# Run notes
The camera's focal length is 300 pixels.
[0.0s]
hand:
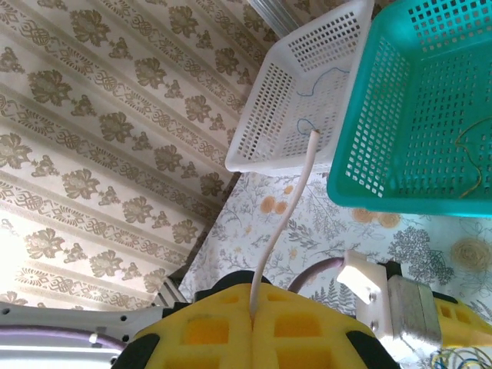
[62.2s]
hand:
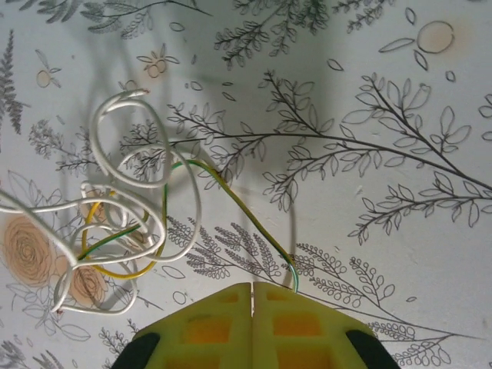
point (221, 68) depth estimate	10.8 centimetres
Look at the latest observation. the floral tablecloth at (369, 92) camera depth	9.2 centimetres
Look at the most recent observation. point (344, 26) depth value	9.2 centimetres
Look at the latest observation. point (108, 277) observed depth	14.0 centimetres
